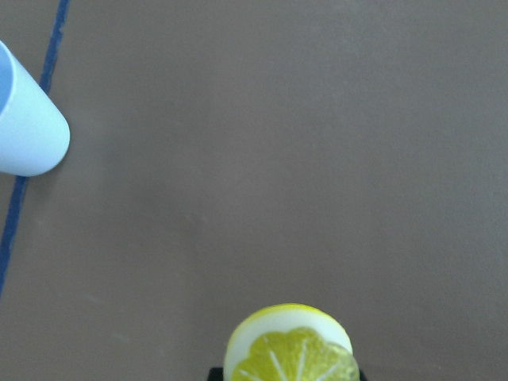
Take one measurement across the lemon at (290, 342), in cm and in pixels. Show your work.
True size ≈ 3.9 cm
Edge pixels: (228, 342), (350, 342)
Size in pixels = 350 − 228 = 122 px
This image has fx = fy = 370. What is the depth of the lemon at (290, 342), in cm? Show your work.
Distance = focal length × true size / size in pixels = 370 × 3.9 / 122 = 11.8 cm
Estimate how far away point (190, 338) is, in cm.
25.0
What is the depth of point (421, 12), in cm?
30.4
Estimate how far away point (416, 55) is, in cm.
29.5
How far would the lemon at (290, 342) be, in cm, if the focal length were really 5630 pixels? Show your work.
Distance = focal length × true size / size in pixels = 5630 × 3.9 / 122 = 180.0 cm
